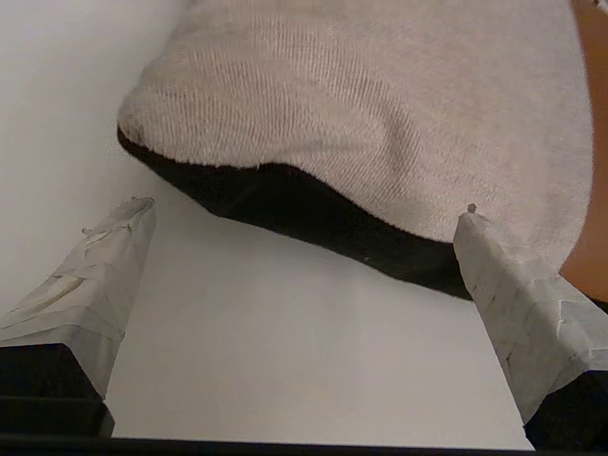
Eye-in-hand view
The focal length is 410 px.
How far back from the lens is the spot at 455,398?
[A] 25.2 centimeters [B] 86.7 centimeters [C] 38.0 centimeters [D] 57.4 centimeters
A
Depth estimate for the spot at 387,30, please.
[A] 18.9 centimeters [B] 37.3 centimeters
A
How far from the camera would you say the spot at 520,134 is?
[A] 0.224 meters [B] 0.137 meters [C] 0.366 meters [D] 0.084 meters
A
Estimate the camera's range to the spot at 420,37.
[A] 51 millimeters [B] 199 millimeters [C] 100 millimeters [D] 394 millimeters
B
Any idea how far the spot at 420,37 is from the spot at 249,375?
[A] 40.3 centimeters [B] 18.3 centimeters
B
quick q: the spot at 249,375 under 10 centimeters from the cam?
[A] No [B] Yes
A
